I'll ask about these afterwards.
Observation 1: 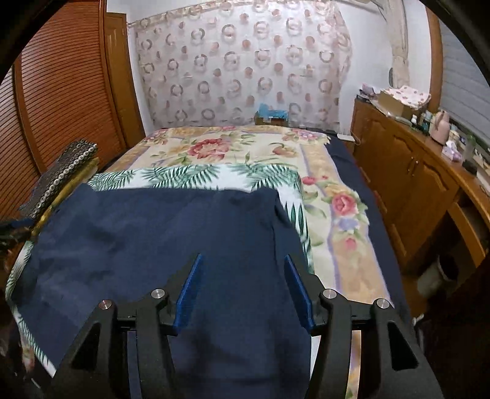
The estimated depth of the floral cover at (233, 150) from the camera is 1031 mm.
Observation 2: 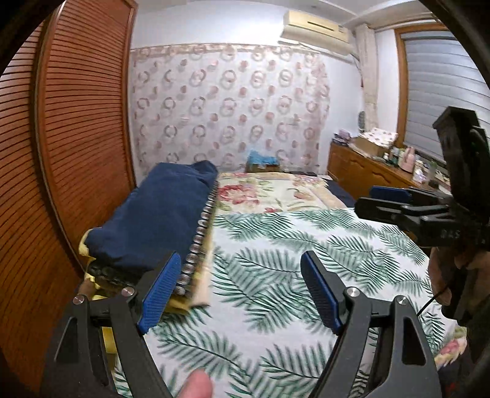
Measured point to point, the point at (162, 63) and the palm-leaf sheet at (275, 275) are 2196 mm apart.
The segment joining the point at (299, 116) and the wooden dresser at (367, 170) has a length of 962 mm.
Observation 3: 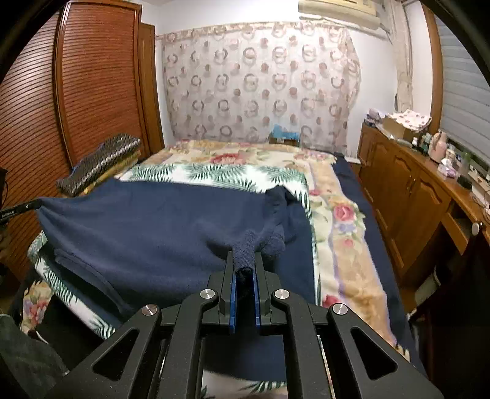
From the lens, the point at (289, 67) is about 1546 mm away.
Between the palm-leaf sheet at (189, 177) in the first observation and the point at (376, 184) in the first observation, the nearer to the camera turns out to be the palm-leaf sheet at (189, 177) in the first observation.
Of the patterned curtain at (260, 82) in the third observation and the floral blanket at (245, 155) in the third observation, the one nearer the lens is the floral blanket.
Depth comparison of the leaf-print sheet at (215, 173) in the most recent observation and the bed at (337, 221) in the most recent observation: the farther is the bed.
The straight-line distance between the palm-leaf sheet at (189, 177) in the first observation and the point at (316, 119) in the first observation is 1823 mm.
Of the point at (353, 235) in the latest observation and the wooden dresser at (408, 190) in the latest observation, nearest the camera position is the point at (353, 235) in the latest observation.
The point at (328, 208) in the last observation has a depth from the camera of 784 mm.
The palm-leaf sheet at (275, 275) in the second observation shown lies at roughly 278 mm from the camera.
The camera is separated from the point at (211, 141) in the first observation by 1157 mm.
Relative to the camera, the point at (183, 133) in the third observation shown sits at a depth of 2245 mm.
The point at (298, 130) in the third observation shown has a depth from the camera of 1916 mm.
